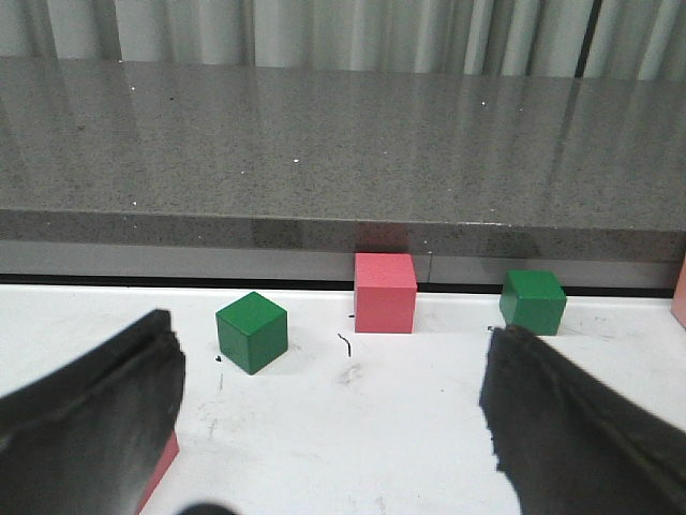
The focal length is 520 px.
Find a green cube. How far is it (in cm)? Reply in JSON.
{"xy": [251, 324], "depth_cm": 47.3}
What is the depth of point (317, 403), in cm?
46.1
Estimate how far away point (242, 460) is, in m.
0.411
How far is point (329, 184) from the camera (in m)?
0.621
